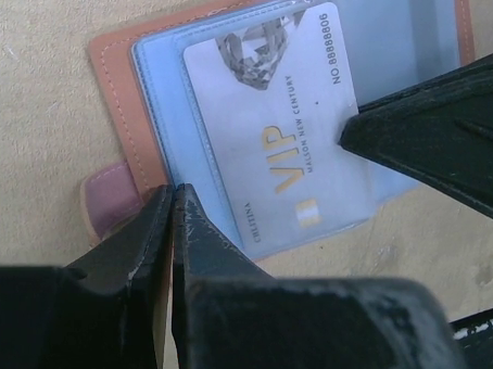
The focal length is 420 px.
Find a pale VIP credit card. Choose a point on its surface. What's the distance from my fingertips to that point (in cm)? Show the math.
Where the fingertips would meet: at (174, 194), depth ~ 14.8 cm
Pale VIP credit card: at (273, 87), depth ~ 14.7 cm
Forward = object depth - fingertip depth = 14.7 - 14.8 = -0.1 cm
Right of the fingertips ~ 3.4 cm
Down from the fingertips ~ -3.7 cm
Distance = sqrt(forward**2 + right**2 + down**2) = sqrt((-0.1)**2 + 3.4**2 + (-3.7)**2) = 5.0 cm
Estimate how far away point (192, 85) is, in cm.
14.2
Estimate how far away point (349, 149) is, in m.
0.154
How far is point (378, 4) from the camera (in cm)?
16.4
